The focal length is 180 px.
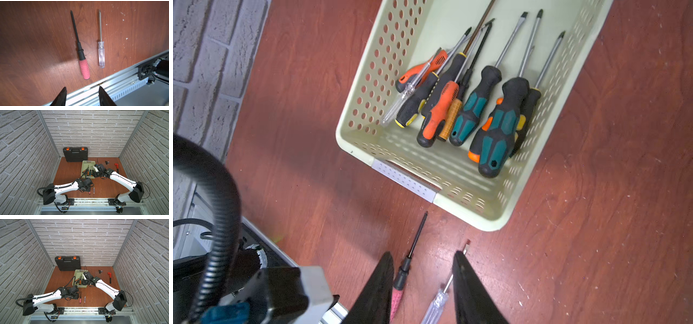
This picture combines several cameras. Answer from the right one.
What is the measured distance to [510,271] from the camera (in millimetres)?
226

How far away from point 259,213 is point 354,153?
0.342 meters

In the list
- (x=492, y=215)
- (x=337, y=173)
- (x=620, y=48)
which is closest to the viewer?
(x=492, y=215)

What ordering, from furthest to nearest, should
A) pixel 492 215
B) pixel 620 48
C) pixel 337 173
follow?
pixel 337 173
pixel 620 48
pixel 492 215

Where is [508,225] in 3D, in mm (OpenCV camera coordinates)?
(104, 77, 230)

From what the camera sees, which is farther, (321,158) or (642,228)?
(321,158)

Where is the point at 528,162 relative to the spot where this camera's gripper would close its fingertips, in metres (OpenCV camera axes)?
(0.084, -0.049, 0.056)

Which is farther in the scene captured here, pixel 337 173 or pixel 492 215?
pixel 337 173

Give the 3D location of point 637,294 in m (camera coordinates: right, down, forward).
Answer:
(0.218, 0.130, 0.188)

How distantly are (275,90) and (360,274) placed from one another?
1.303ft

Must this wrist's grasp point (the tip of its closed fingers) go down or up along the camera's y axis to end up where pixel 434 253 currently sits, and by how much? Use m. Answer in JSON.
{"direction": "down", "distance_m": 0.073}

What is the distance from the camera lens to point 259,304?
0.123 meters

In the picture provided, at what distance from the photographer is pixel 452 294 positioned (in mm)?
248

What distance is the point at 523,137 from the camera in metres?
0.210

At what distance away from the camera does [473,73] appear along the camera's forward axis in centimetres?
25.6

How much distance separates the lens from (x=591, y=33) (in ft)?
0.467

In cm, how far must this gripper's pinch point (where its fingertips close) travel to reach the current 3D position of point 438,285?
19.6

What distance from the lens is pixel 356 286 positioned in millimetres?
299

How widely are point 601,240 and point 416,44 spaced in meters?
0.337

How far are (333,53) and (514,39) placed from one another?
0.315 metres

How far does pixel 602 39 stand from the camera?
20.8cm

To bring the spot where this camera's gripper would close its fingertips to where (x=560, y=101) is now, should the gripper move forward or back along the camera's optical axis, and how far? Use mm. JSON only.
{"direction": "forward", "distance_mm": 52}

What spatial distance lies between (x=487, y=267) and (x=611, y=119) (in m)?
0.215

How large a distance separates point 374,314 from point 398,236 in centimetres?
22.8

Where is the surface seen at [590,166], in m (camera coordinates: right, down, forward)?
(0.186, 0.007, 0.205)

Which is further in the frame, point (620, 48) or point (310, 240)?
point (310, 240)

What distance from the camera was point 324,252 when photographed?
12.81 inches
